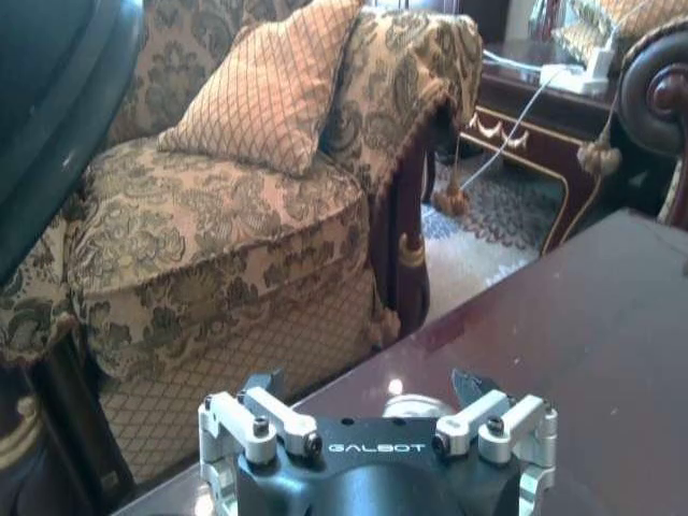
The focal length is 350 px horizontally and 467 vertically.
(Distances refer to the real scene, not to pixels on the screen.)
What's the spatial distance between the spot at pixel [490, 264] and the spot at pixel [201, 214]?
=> Going straight from the spot at pixel [490, 264] to the spot at pixel [201, 214] covers 110.3cm.
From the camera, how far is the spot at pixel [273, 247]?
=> The spot at pixel [273, 247] lies at roughly 64.4cm from the camera.
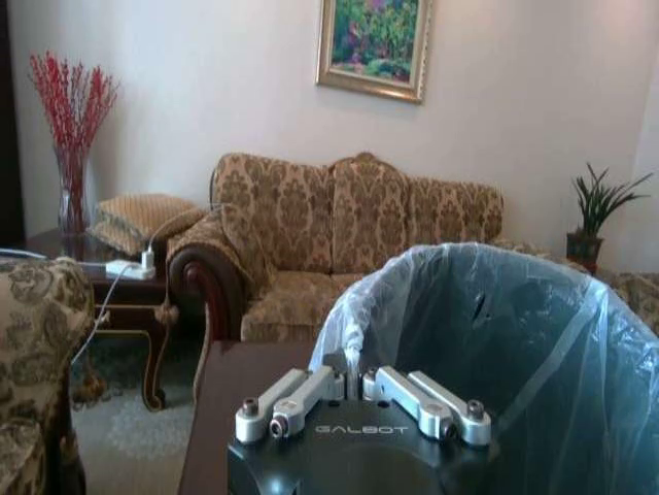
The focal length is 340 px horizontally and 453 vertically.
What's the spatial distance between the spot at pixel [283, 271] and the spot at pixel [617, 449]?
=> Going straight from the spot at pixel [283, 271] to the spot at pixel [617, 449] covers 191.3cm.
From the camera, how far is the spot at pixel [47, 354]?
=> The spot at pixel [47, 354] lies at roughly 88.9cm from the camera.
